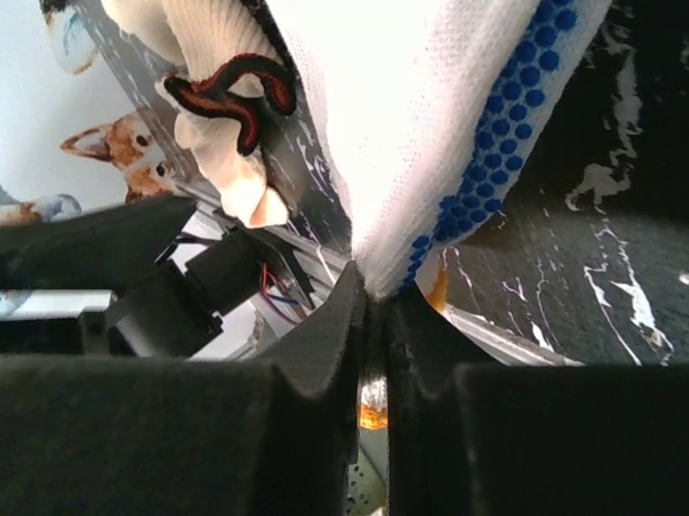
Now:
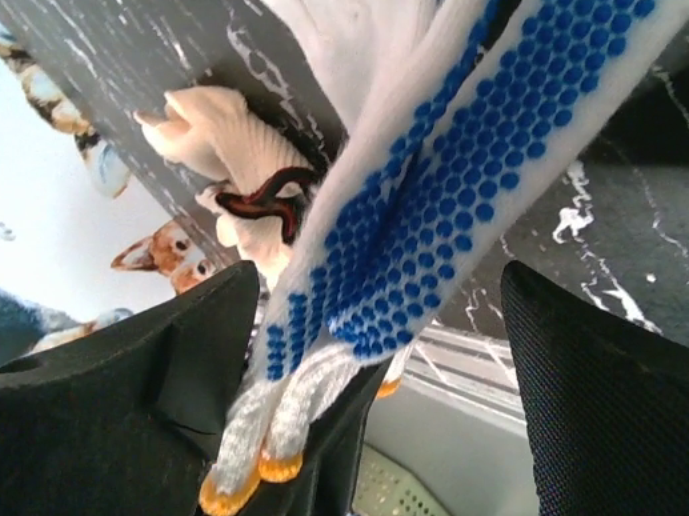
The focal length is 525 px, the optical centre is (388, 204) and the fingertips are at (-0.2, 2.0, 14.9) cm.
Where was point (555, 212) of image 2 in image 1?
[578, 167]
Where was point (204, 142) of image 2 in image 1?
[156, 6]
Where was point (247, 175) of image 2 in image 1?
[200, 57]
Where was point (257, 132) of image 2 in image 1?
[221, 5]
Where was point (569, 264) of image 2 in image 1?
[577, 240]
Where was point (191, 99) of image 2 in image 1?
out of view
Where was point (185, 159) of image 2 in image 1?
[137, 28]
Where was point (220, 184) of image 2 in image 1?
[175, 68]
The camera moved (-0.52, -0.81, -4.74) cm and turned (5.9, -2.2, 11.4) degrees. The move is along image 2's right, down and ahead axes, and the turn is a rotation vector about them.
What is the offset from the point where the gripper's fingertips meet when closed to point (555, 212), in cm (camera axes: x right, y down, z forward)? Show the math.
In image 1: (578, 167)
Lens distortion: small
With the camera's turn undone = (578, 167) rotated by (-5.9, 2.2, -11.4) degrees = (594, 181)
Shift in x = 594 - 555 = 39 px
Pixels from centre = 594 - 388 = 206 px
Depth = (focal length × move right - pixels from centre × move ahead) / shift = (525 × (-0.52) - 206 × (-4.74)) / 39 = (-273 - (-976.44)) / 39 = 703.44 / 39 = 18.0 cm
Right of the camera = (x - centre x) × depth / focal length = (555 - 388) × 18.0 / 525 = 5.7 cm
Down from the camera = (y - centre y) × depth / focal length = (212 - 204) × 18.0 / 525 = 0.3 cm
Offset = (right, down, depth) - fingertips = (5.7, 0.3, 18.0) - (-0.2, 2.0, 14.9) = (5.9, -1.7, 3.1) cm
Would closing now pinch that exact spot? no
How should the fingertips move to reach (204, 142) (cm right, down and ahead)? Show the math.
In image 1: (156, 6)
Lens distortion: small
With the camera's turn undone = (156, 6) rotated by (-5.9, 2.2, -11.4) degrees = (158, 113)
Shift in x = 158 - 204 = -46 px
Pixels from centre = 158 - 388 = -230 px
Depth = (focal length × move right - pixels from centre × move ahead) / shift = (525 × (-0.52) - (-230) × (-4.74)) / (-46) = (-273 - 1090.2) / (-46) = -1363.2 / (-46) = 29.6 cm
Right of the camera = (x - centre x) × depth / focal length = (204 - 388) × 29.6 / 525 = -10.4 cm
Down from the camera = (y - centre y) × depth / focal length = (142 - 204) × 29.6 / 525 = -3.5 cm
Offset = (right, down, depth) - fingertips = (-10.4, -3.5, 29.6) - (-0.2, 2.0, 14.9) = (-10.2, -5.5, 14.7) cm
Would closing now pinch that exact spot? no
